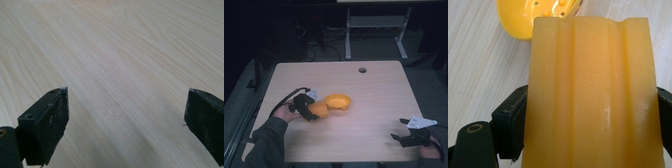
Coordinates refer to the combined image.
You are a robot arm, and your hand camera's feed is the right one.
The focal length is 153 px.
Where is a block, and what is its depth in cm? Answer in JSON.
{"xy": [591, 97], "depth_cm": 7.6}
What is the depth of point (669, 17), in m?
0.184
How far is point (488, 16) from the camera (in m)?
0.192
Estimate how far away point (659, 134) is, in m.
0.074
